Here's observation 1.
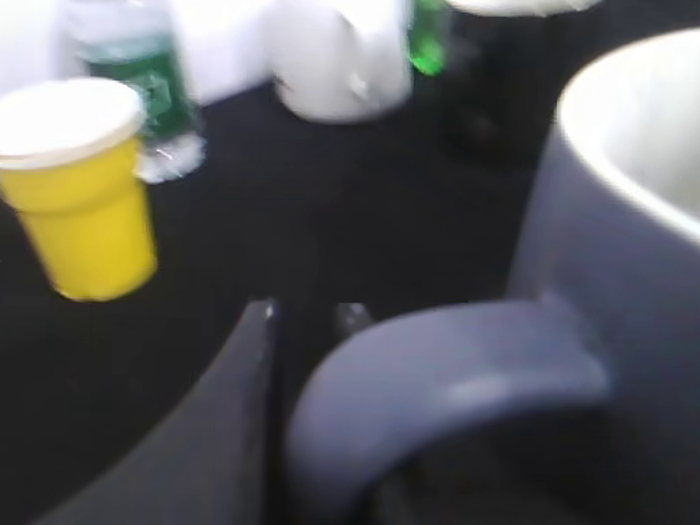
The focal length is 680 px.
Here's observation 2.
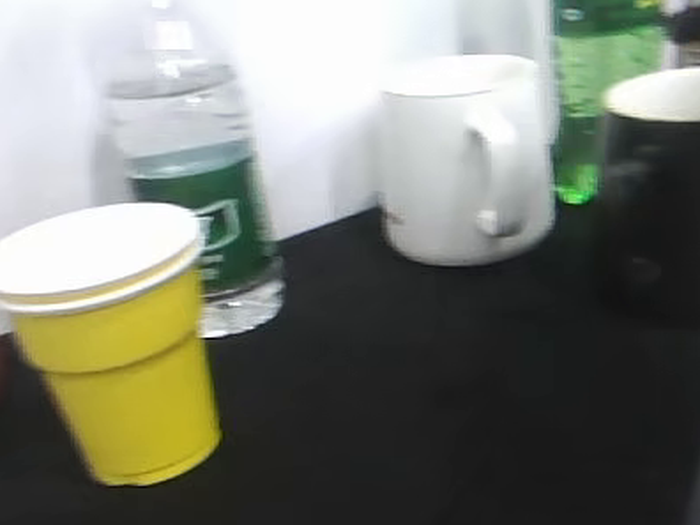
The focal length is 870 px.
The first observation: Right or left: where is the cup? left
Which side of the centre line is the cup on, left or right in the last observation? right
